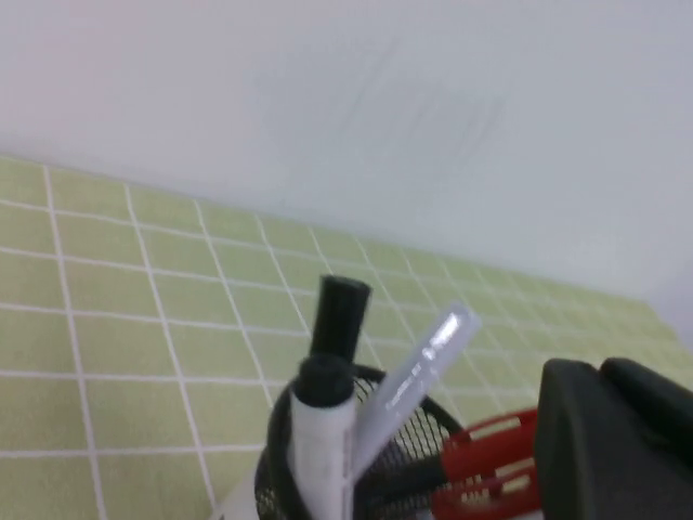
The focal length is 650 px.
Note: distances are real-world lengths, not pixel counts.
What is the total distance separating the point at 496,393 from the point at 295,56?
0.875 feet

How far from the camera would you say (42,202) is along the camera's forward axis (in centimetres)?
37.1

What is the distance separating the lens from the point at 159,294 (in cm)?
36.2

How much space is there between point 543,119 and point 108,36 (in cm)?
33.5

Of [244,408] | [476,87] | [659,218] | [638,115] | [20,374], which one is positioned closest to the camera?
[20,374]

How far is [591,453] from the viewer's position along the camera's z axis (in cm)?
8.3

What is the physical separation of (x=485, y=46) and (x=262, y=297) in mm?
237

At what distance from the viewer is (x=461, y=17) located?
0.441 meters

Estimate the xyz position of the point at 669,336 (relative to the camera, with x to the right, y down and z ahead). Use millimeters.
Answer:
(370, 76, 741)

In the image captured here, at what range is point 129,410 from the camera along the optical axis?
0.967 feet

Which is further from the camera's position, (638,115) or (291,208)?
(638,115)

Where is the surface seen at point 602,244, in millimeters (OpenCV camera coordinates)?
(269, -25, 677)

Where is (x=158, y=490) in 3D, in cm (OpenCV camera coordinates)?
(-7.4, 9.1, 27.2)

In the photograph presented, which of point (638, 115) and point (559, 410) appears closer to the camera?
point (559, 410)

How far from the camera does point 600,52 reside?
505 mm

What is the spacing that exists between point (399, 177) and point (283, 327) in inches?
7.20

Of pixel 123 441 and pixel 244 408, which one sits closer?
pixel 123 441

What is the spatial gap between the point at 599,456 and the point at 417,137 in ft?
1.431

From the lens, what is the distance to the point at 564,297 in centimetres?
66.9

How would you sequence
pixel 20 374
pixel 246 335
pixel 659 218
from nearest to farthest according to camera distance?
pixel 20 374 < pixel 246 335 < pixel 659 218

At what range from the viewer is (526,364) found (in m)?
0.519

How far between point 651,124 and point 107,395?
1.663ft

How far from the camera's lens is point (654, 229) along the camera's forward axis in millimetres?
691
